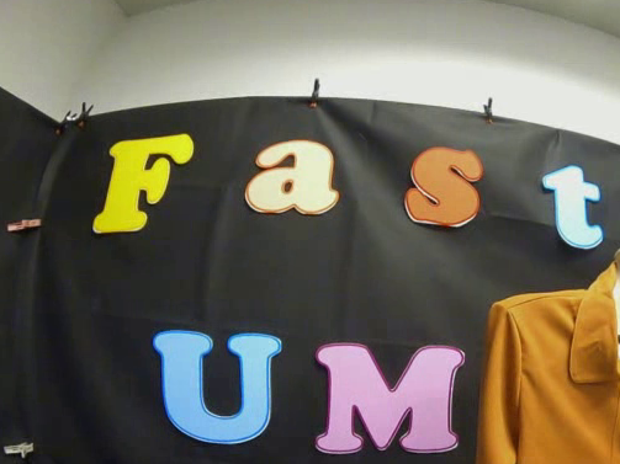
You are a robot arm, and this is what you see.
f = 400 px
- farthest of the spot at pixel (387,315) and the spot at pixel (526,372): the spot at pixel (387,315)
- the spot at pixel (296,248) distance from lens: 98 cm
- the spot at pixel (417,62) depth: 118 cm
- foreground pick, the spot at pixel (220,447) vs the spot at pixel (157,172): the spot at pixel (220,447)
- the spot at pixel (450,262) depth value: 96 cm
